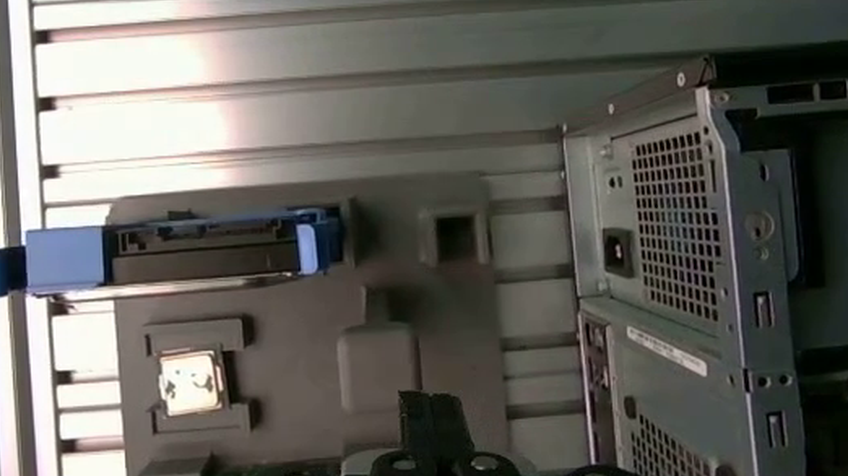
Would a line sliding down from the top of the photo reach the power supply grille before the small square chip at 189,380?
yes
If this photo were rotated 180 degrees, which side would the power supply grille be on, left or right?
left
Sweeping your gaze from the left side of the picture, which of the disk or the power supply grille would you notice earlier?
the disk
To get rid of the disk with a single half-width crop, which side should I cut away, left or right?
left
